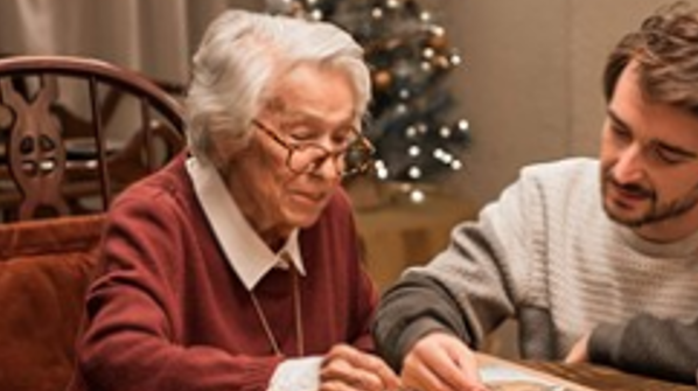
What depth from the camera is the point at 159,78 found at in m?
5.44

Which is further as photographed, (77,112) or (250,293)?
(77,112)

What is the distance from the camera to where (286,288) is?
9.72 feet

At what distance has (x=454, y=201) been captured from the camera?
5.34 metres

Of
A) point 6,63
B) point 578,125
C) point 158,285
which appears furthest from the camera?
point 578,125

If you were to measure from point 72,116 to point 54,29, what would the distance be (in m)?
0.35

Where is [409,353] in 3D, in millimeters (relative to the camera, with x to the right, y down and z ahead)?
(72, 190, 2875)

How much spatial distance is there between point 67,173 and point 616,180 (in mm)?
1490

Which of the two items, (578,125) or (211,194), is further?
(578,125)

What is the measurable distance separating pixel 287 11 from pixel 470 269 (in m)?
2.05

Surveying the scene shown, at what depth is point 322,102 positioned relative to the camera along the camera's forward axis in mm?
2858

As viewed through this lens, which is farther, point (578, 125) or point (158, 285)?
point (578, 125)

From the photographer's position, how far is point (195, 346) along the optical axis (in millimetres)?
2865

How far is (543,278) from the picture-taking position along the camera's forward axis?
121 inches

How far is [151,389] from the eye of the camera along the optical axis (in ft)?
8.89

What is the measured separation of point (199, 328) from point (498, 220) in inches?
17.5

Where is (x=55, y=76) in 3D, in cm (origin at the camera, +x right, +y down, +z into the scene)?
(-42, -17, 349)

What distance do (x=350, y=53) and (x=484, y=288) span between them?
1.24 ft

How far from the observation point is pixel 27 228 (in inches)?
128

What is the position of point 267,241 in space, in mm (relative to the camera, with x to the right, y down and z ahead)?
(-99, 56, 2930)

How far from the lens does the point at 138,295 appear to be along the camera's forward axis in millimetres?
2780

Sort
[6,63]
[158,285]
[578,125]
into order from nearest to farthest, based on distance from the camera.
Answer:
1. [158,285]
2. [6,63]
3. [578,125]

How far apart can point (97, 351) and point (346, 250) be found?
1.46ft
